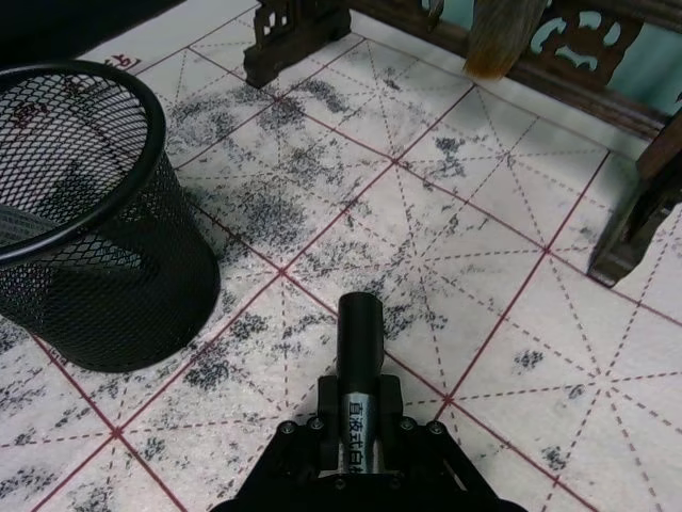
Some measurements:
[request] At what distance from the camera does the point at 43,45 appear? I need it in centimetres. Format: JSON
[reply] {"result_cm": 32.2}
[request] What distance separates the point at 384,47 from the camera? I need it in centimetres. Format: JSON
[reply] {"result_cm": 31.9}
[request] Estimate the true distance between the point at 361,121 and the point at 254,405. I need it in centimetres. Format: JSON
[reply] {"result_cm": 18.7}
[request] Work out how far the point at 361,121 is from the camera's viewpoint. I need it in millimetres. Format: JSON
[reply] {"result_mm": 275}
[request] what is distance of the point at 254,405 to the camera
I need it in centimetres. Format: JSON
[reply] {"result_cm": 17.7}
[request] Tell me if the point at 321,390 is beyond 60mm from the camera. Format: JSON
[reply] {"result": true}
